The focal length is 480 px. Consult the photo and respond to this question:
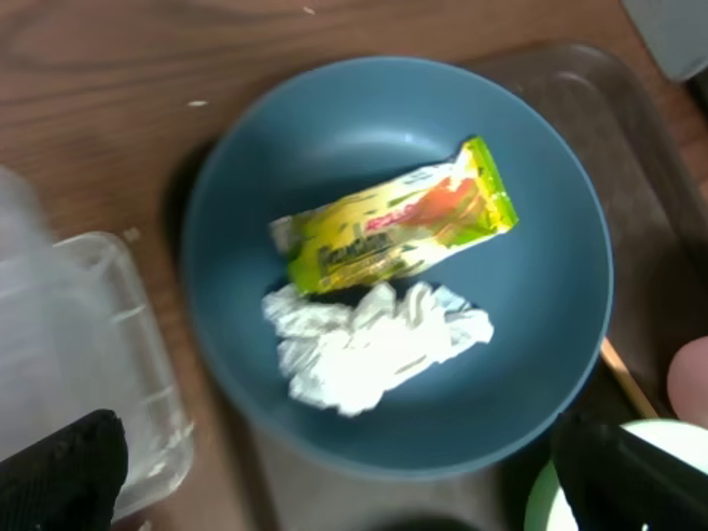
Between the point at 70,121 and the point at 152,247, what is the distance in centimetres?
9.5

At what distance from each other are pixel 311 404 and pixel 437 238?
0.357ft

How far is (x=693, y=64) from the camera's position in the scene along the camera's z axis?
30.5cm

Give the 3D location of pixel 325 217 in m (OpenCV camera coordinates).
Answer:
(-0.015, -0.025, 0.253)

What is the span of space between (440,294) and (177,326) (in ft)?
0.474

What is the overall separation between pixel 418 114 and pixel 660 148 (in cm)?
16.2

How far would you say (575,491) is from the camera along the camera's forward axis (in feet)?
0.297

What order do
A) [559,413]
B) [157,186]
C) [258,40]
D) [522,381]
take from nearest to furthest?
[559,413]
[522,381]
[157,186]
[258,40]

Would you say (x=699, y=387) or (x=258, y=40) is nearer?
(x=699, y=387)

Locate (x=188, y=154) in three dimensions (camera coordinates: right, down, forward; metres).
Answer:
(-0.099, -0.066, 0.281)

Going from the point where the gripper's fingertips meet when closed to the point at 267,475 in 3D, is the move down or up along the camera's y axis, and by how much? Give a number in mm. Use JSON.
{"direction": "down", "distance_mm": 74}

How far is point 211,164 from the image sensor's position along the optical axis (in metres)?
0.224

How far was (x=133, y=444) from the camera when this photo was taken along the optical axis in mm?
237

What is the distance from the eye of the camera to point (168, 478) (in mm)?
237

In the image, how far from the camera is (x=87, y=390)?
24.2 cm

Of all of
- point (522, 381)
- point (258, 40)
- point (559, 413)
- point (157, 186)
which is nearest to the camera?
point (559, 413)

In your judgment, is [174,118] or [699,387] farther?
[174,118]

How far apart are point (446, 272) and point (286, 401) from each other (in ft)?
0.376

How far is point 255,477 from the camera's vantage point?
0.796 ft

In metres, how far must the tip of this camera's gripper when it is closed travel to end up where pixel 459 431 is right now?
0.157

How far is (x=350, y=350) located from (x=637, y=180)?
21.7cm

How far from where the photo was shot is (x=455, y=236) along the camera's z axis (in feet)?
0.863

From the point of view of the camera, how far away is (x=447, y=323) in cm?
25.4

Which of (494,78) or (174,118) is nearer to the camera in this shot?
(174,118)

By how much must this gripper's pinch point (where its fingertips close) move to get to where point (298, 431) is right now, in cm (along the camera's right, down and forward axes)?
(-2.1, 4.0, 11.7)

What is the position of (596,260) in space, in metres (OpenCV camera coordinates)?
(0.118, -0.002, 0.235)

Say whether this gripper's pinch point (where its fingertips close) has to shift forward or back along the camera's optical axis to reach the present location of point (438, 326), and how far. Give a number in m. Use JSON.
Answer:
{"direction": "forward", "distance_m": 0.146}
